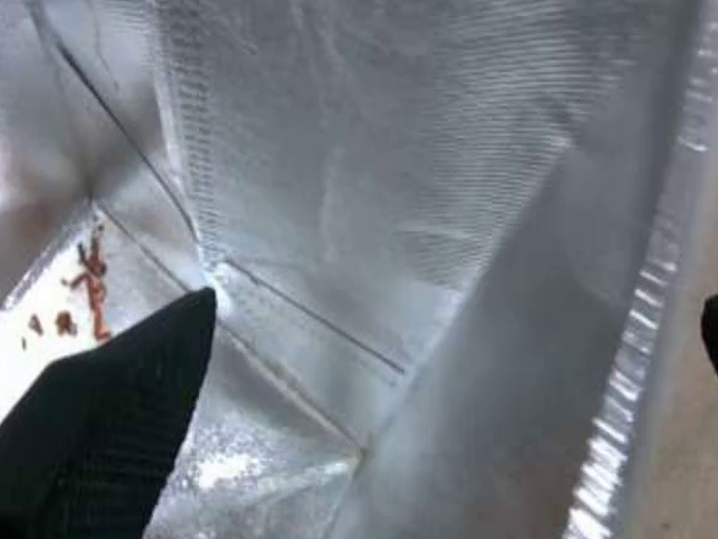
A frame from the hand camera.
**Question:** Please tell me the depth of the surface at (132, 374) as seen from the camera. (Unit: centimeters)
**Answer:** 8.8 cm

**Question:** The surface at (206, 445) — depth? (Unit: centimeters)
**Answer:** 30.0 cm

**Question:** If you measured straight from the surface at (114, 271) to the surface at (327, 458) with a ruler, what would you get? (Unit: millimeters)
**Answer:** 134 mm

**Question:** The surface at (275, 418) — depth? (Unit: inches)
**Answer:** 12.2 in

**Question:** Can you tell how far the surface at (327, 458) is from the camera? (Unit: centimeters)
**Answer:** 30.8 cm

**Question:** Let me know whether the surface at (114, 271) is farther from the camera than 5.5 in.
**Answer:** yes

